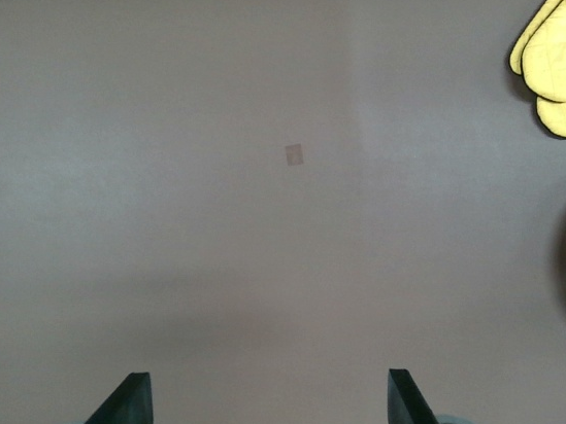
Depth to the surface at (370, 323), please. In inches, please. Just the number. -> 23
Work out how far the surface at (498, 353) is from the camera's viewpoint. In inches, please. Just the number. -> 22
I'd like the distance from the camera to the surface at (255, 165). In inches, please. Just the number. -> 23
